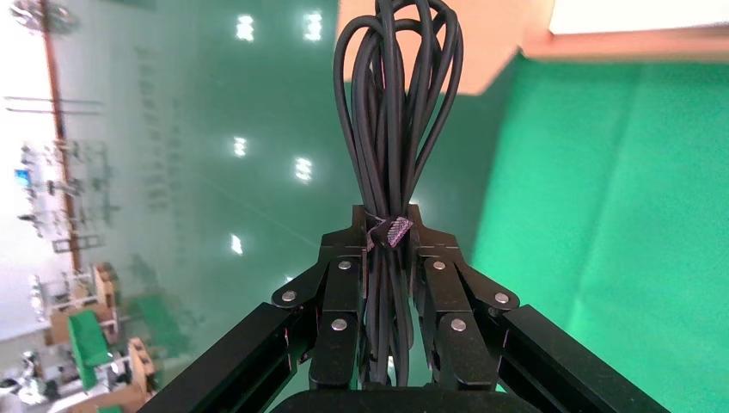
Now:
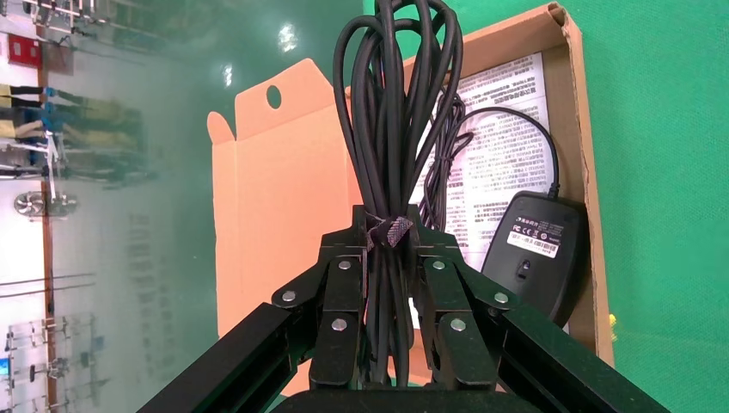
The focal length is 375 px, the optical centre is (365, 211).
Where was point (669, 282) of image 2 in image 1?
out of view
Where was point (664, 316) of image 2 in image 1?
out of view
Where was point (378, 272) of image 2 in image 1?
moved
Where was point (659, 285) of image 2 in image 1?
out of view
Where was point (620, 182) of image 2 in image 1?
out of view
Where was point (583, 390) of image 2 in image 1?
on the gripper
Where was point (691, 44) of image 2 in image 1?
out of view
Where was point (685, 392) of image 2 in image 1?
out of view
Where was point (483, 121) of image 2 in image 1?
out of view
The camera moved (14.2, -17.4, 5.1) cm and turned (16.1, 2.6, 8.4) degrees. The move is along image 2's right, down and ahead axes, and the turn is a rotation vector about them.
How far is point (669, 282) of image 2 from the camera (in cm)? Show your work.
Same point in image 1: out of view, so can't triangulate
Depth by eye ≈ 20.7 cm
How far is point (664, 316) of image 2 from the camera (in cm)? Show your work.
Same point in image 1: out of view, so can't triangulate
Depth by eye ≈ 20.8 cm
